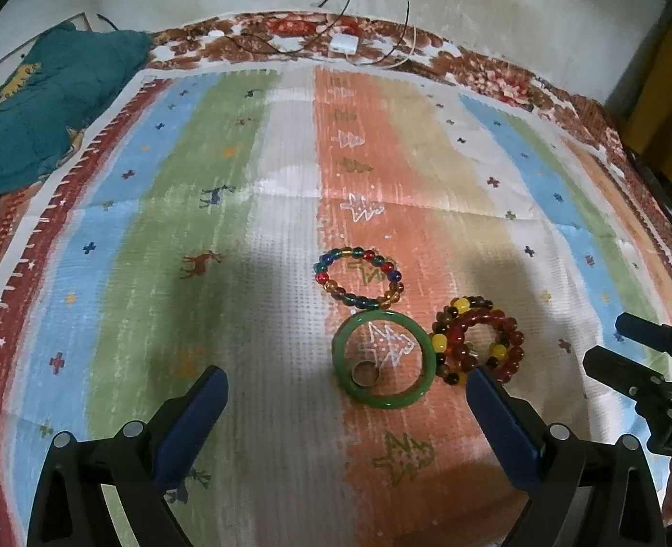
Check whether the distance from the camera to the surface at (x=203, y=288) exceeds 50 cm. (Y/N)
N
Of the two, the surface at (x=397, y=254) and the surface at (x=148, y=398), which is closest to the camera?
the surface at (x=148, y=398)
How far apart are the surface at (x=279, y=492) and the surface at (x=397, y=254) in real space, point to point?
20.6 cm
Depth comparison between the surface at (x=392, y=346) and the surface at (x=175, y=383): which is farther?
the surface at (x=392, y=346)
